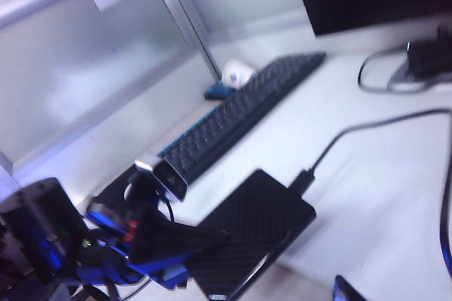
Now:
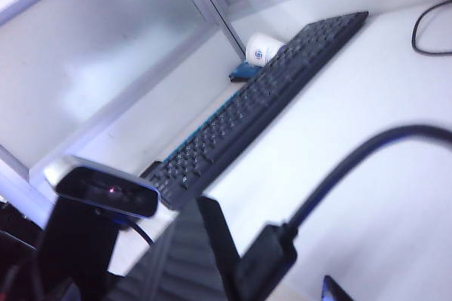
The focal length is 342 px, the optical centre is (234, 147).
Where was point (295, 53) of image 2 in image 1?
[267, 80]
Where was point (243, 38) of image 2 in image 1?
[219, 63]
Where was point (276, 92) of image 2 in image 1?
[251, 109]
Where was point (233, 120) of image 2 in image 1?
[214, 129]
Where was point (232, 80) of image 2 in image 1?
[207, 98]
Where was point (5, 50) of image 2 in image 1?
[2, 51]
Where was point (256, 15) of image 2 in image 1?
[232, 44]
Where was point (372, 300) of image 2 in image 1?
[323, 252]
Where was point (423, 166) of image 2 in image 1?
[360, 167]
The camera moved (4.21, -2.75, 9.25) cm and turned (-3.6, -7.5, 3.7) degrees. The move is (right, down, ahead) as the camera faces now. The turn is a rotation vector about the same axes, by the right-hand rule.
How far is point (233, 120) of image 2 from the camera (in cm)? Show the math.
In image 1: (214, 129)
Lens distortion: small
Without the rotation = (214, 129) rotated by (3.6, 7.5, -3.7) degrees = (257, 107)
Parallax in x = 257 − 233 = 24 px
Pixels from centre = 257 − 234 = 23 px
Depth = (focal length × move right − pixels from centre × move ahead) / parallax = (342 × 4.21 − 23 × 9.25) / 24 = (1439.82 − 212.75) / 24 = 1227.07 / 24 = 51.1 cm
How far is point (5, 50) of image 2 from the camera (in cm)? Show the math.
In image 1: (2, 51)
Lens distortion: small
Without the rotation = (2, 51) rotated by (3.6, 7.5, -3.7) degrees = (53, 49)
Parallax in x = 53 − 5 = 48 px
Pixels from centre = 53 − 234 = -181 px
Depth = (focal length × move right − pixels from centre × move ahead) / parallax = (342 × 4.21 − (-181) × 9.25) / 48 = (1439.82 − (-1674.25)) / 48 = 3114.07 / 48 = 64.9 cm
